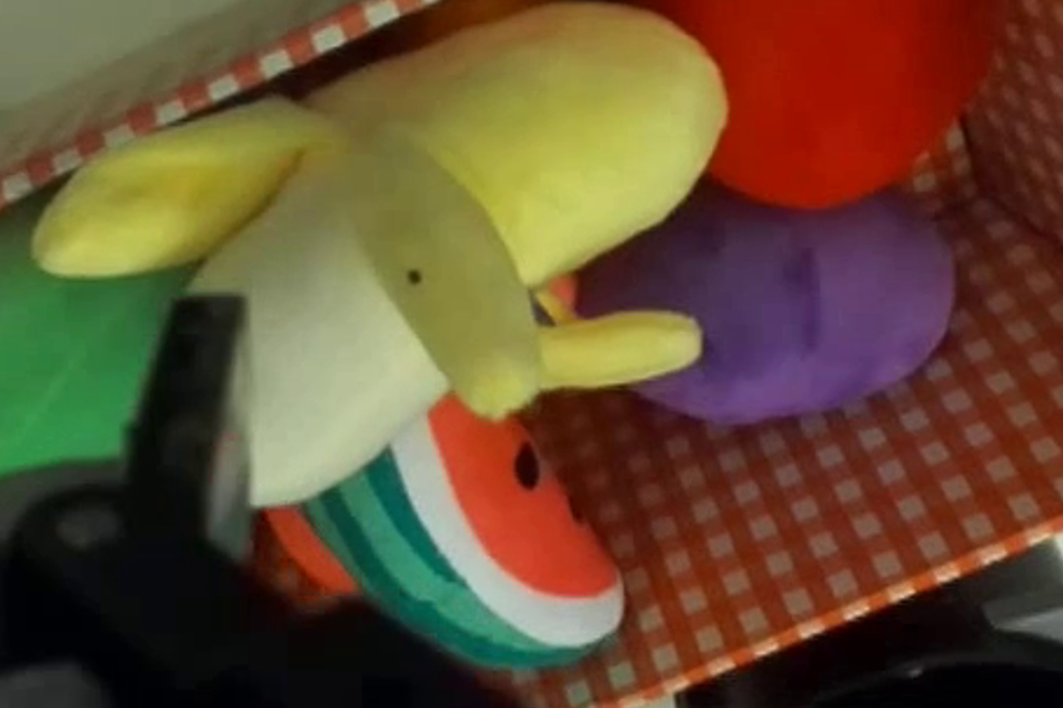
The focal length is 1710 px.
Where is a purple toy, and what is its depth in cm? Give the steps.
Position in the image: (814, 288)
Endpoints: (577, 300), (949, 309)
Size in pixels = √((949 − 577)² + (309 − 300)²) = 372 px
Real size ≈ 8.3 cm
Distance = focal length × real size / size in pixels = 1710 × 8.3 / 372 = 38.2 cm
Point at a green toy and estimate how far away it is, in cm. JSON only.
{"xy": [36, 335], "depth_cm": 32.6}
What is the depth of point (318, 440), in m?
0.287
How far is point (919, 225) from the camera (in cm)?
38.5
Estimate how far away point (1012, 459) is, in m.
0.382
